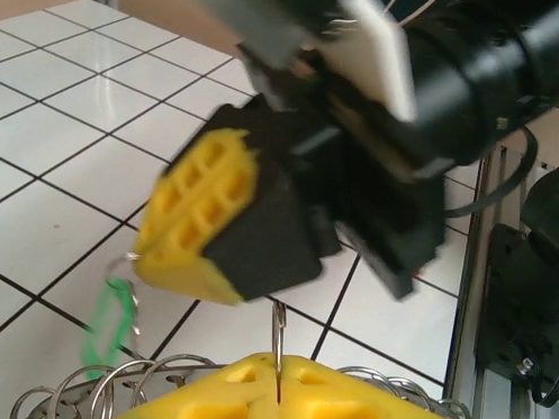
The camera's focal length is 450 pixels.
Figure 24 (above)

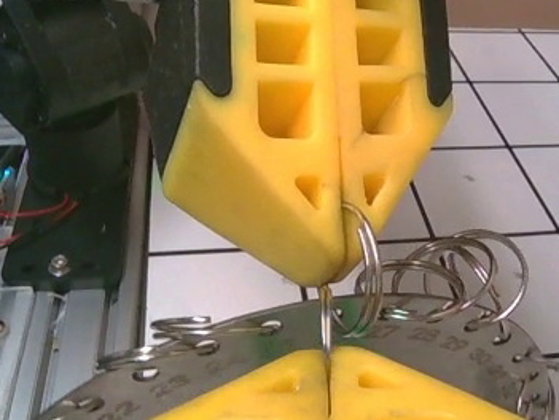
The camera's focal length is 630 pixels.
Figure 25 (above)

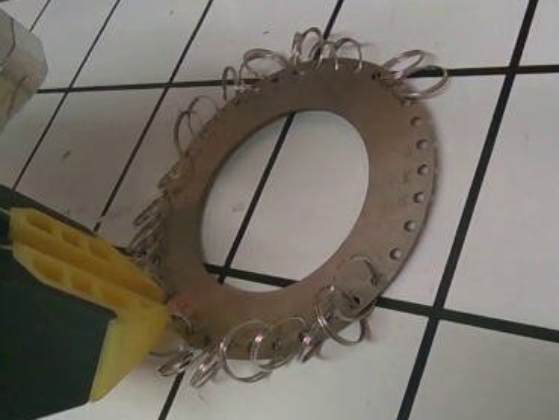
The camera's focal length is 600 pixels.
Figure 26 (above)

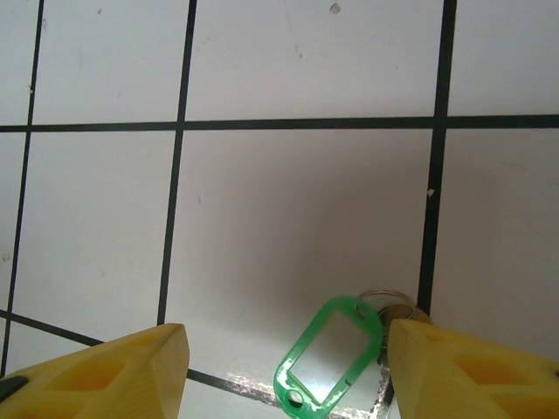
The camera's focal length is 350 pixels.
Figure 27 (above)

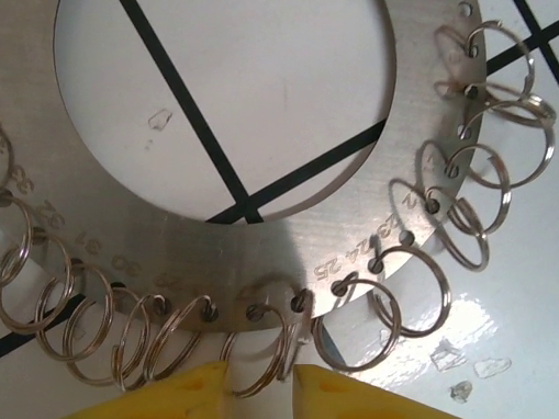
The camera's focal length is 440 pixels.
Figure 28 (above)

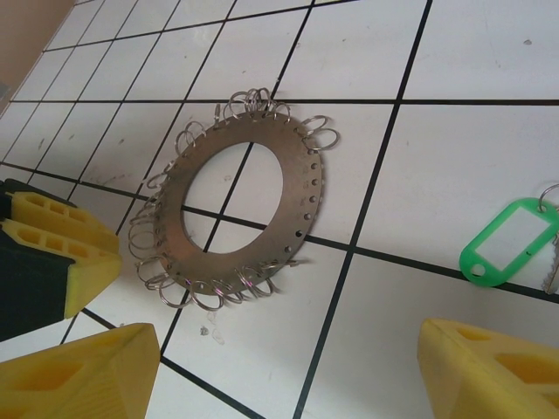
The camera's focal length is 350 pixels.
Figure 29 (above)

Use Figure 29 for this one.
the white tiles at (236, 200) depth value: 9.6 inches
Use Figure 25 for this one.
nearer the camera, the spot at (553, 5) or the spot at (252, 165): the spot at (252, 165)
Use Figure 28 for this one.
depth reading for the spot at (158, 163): 4.3 inches
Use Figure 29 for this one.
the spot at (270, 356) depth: 7.4 inches
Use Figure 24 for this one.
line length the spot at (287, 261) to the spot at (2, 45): 24.1 inches
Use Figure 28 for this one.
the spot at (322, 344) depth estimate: 4.4 inches
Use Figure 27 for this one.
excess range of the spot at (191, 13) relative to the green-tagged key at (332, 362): 1.2 inches
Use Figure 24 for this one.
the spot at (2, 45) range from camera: 22.9 inches
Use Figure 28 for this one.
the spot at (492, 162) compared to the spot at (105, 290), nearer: the spot at (105, 290)
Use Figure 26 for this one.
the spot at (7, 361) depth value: 7.5 inches
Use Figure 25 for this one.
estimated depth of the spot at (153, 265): 16.4 inches
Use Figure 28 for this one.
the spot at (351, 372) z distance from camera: 4.5 inches
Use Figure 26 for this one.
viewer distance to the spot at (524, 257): 7.2 inches
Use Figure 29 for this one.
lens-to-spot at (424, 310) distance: 6.4 inches
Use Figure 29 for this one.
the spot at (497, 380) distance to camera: 2.4 inches
